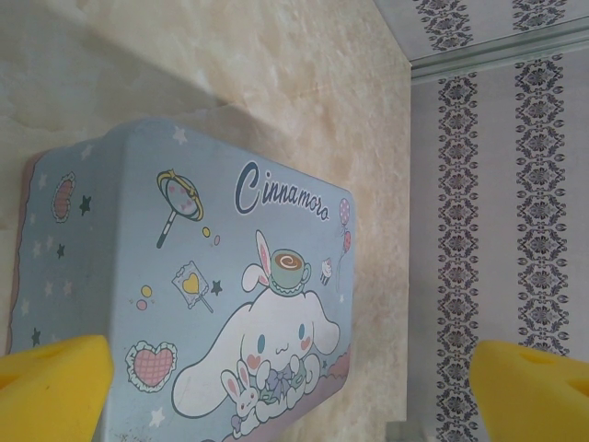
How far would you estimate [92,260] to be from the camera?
0.11 m

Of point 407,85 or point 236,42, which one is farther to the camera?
point 407,85

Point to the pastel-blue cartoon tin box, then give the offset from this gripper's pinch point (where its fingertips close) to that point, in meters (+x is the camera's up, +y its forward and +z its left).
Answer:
(213, 277), offset (0.014, 0.041, 0.029)

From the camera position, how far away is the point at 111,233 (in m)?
0.11

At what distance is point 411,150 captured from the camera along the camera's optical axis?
74.8 centimetres

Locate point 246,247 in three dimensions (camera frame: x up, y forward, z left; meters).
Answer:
(-0.010, 0.151, 0.018)

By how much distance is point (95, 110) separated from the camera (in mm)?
174

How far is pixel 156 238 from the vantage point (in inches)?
4.52

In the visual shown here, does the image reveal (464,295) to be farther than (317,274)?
Yes

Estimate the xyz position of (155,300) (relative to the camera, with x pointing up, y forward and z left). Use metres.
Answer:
(-0.024, 0.114, 0.042)

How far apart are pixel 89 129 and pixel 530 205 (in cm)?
69.4

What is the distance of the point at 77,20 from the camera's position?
0.17m

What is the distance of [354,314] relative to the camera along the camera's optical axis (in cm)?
44.2

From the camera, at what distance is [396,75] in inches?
23.80

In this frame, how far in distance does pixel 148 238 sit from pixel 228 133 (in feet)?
0.52

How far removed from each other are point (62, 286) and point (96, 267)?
0.075ft

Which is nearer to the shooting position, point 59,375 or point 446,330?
point 59,375

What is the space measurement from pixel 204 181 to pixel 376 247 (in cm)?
41.2
